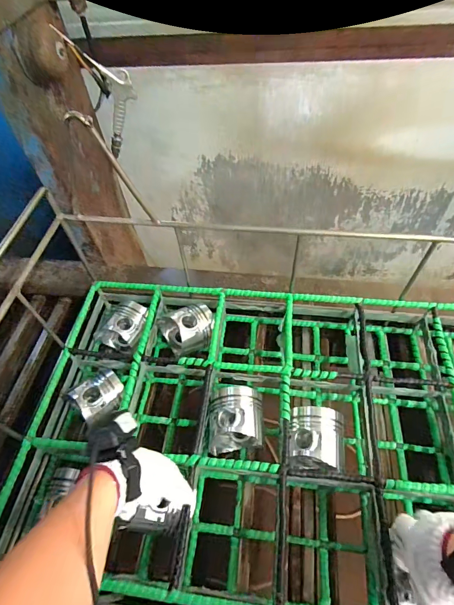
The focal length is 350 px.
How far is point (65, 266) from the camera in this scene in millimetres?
831

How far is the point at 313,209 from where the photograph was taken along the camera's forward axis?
3.887ft

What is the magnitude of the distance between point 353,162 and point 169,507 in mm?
1003

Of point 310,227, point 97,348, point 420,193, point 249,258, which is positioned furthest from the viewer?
point 249,258

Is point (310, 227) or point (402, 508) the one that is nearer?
point (402, 508)

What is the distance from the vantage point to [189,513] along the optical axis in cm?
47.6

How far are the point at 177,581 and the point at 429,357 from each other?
536 millimetres

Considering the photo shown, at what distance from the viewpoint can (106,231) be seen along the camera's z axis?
2.834ft

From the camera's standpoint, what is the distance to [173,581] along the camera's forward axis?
0.432 meters

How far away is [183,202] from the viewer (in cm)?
122.9

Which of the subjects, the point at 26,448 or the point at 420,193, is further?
the point at 420,193

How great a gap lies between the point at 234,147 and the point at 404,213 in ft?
1.955

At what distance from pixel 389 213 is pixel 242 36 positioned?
68.0 centimetres

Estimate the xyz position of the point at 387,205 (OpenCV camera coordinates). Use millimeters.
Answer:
(518, -311, 1130)

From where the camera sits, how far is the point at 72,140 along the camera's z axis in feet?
2.348

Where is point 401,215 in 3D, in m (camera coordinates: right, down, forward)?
(0.577, -0.287, 1.161)

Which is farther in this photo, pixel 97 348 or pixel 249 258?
pixel 249 258

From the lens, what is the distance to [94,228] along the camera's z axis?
813 mm

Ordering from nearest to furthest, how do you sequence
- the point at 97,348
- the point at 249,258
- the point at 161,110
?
the point at 97,348
the point at 161,110
the point at 249,258

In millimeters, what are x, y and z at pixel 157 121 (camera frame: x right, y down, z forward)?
(-200, -519, 1005)

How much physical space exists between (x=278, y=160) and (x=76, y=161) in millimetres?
592

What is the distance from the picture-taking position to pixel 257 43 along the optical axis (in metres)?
0.837

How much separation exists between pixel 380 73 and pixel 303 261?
2.132 ft
